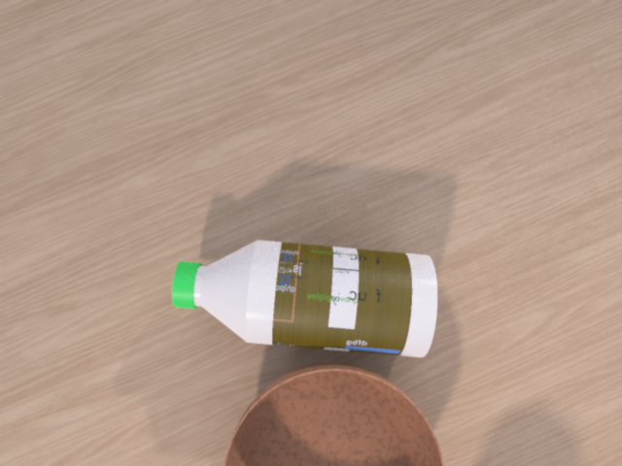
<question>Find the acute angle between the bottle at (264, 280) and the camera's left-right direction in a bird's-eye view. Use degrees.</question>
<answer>5</answer>
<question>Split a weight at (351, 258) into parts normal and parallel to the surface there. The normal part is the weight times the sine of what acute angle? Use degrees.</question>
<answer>36</answer>
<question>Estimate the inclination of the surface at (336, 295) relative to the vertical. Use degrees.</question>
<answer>83</answer>
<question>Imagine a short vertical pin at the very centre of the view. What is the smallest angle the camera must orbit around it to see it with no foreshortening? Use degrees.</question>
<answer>87</answer>
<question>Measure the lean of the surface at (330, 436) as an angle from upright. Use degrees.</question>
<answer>90</answer>
